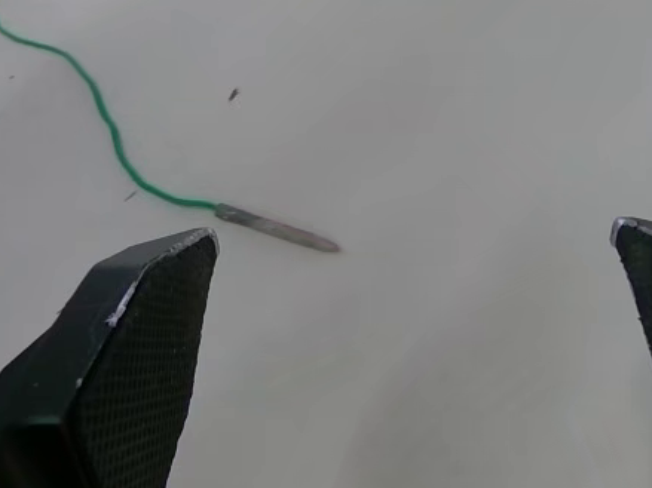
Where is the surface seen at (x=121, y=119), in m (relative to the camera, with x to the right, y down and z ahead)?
(-0.096, -0.059, 0.275)

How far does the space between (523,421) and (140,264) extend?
0.303 feet

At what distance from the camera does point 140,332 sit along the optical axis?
7.2 cm

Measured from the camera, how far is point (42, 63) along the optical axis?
34.0cm

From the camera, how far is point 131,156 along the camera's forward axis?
25.6 cm

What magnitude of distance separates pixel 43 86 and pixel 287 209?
199 mm

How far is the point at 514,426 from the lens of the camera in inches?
5.07

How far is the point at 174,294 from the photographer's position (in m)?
0.083

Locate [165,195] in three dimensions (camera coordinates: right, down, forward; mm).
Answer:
(-63, -20, 231)

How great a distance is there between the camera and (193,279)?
3.62 inches

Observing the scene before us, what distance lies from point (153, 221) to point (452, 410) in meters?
0.140

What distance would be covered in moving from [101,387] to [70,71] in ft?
0.994

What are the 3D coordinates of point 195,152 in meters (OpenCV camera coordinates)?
(-0.054, -0.038, 0.241)

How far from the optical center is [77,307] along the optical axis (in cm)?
6.9

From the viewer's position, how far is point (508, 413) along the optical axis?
131 millimetres

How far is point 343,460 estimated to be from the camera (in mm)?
140

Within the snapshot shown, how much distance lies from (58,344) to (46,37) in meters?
0.351
